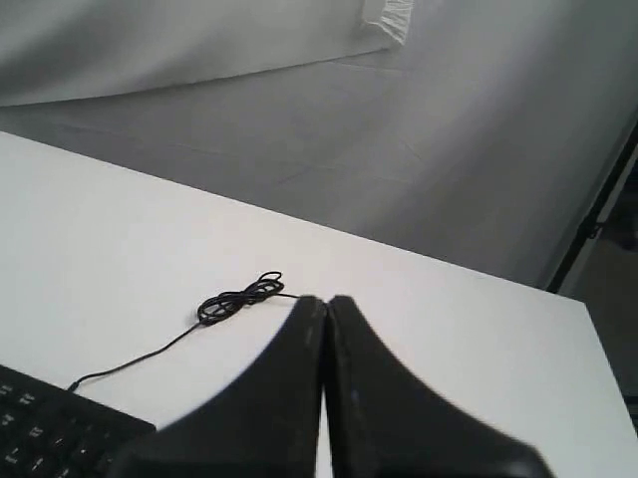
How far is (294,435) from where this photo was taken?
58mm

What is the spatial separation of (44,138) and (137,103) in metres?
0.247

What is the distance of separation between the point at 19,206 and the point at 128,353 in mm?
267

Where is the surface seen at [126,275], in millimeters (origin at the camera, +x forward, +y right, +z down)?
(521, -203, 59)

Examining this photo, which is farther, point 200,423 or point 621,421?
point 621,421

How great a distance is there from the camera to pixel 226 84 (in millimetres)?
969

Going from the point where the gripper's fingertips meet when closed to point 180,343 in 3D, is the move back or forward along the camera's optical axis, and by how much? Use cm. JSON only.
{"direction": "forward", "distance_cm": 34.2}

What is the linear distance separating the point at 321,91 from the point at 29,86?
0.608 m

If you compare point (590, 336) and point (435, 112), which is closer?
point (590, 336)

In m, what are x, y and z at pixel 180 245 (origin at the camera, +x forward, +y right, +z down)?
(0.582, -0.163, 0.031)

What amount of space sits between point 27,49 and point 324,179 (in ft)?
2.113

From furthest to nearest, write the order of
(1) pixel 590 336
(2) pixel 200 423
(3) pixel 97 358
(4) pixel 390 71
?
(4) pixel 390 71 > (1) pixel 590 336 > (3) pixel 97 358 > (2) pixel 200 423

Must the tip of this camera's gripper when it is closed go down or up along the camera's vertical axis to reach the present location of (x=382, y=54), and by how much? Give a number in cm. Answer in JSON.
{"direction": "up", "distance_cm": 33.6}

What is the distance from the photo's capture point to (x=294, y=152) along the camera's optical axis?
1.019m

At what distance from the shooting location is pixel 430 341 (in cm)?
53.1

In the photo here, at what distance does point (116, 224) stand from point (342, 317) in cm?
54.7

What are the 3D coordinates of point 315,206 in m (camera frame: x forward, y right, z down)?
(1.072, -0.006, -0.028)

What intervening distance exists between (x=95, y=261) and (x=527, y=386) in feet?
1.542

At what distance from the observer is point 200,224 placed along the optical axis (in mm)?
625

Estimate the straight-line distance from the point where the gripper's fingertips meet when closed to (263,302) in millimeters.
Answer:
418

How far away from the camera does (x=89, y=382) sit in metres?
0.408

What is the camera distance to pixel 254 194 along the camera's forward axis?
108.1 cm

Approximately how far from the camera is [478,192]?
100.1 centimetres

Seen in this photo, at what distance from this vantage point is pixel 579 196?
978 millimetres

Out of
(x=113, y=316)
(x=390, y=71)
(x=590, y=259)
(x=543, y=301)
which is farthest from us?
(x=590, y=259)

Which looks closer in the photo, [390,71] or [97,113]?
[390,71]

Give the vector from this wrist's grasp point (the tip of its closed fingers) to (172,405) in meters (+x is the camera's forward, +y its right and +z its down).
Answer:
(0.286, -0.121, 0.119)
